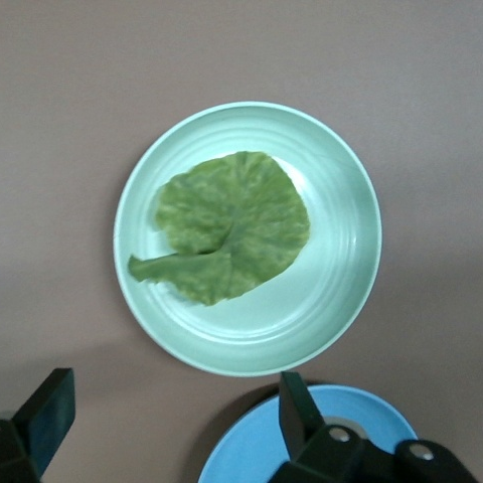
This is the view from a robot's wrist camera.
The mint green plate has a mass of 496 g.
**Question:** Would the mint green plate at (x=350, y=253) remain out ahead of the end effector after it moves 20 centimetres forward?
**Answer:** no

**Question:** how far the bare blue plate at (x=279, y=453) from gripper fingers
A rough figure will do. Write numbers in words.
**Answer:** twenty centimetres

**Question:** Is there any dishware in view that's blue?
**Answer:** Yes, there is.

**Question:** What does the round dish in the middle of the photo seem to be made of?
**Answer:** Probably plastic

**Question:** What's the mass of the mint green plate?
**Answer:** 496 g

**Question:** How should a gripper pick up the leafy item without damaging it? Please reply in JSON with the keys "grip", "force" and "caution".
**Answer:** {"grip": "pinch a thicker fold or the narrow end of the leaf", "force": "very light", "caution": "it can tear or bruise if squeezed or pulled hard"}

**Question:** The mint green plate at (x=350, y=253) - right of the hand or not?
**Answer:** yes

